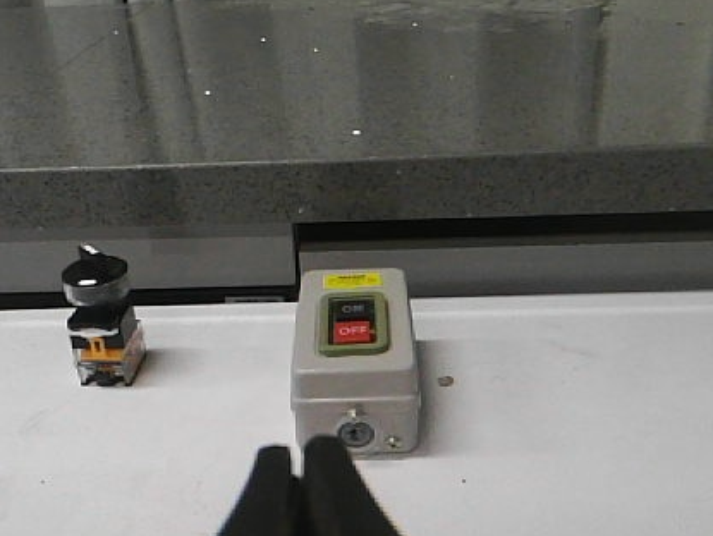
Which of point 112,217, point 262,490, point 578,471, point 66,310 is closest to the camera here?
point 262,490

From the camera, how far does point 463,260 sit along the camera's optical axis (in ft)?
1.728

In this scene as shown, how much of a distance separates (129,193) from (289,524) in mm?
429

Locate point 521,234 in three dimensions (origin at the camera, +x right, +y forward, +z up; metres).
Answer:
(0.099, 0.518, 0.020)

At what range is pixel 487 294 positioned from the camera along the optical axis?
536mm

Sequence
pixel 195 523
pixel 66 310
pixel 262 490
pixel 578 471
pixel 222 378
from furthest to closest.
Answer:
pixel 66 310 → pixel 222 378 → pixel 578 471 → pixel 195 523 → pixel 262 490

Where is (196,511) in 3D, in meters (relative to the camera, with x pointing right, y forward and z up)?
(-0.070, 0.369, -0.107)

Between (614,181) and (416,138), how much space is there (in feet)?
0.376

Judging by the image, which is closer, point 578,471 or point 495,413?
point 578,471

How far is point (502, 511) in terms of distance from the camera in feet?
1.196

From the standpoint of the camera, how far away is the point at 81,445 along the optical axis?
0.410m

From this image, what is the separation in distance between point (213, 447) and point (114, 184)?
0.176m

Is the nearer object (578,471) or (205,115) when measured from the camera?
(578,471)

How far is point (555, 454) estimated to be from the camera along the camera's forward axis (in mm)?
397

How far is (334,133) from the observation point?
53.2cm

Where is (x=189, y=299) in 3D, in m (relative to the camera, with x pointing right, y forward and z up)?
(-0.108, 0.542, -0.021)

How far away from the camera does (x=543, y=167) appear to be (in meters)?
0.483

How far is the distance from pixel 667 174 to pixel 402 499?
9.54 inches

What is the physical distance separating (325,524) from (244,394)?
364 mm

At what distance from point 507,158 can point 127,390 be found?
0.807 ft

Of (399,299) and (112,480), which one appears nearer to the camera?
(112,480)

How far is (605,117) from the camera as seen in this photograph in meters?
0.537

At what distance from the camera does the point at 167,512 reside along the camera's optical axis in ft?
1.207
